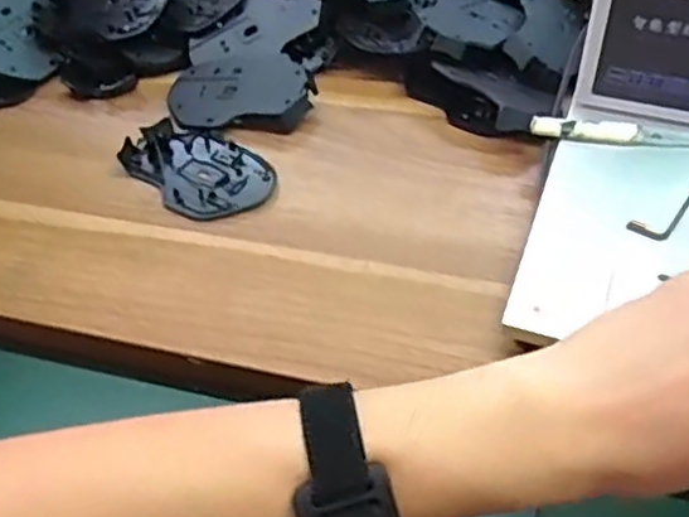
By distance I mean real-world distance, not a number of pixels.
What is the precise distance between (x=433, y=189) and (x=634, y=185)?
12.7cm

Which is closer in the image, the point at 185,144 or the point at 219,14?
the point at 185,144

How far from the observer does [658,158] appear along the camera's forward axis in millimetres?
494

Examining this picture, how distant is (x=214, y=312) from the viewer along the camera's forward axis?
450mm

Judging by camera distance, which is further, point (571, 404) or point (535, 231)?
point (535, 231)

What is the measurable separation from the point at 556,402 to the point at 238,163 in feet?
1.069

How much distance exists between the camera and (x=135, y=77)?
61.5cm

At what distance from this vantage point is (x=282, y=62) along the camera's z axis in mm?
596

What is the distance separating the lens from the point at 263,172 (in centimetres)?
54.1

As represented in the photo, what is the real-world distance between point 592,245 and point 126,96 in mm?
381

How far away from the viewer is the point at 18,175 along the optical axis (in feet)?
1.791

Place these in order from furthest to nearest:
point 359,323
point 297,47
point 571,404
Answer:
point 297,47 > point 359,323 > point 571,404

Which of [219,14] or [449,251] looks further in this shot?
[219,14]

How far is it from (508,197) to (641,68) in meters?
0.119

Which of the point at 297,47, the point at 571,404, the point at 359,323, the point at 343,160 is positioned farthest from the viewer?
the point at 297,47

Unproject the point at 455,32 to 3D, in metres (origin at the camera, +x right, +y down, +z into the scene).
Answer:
(0.083, -0.170, 0.578)

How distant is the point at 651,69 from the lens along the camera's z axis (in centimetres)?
50.3

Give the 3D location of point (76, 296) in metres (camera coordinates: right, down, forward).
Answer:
(-0.162, 0.023, 0.462)

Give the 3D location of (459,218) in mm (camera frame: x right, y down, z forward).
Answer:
(75, -26, 505)

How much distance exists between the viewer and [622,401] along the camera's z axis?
283mm

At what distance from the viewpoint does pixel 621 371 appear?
28.8 cm

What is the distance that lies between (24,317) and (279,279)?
0.155 m

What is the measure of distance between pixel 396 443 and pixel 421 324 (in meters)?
0.162
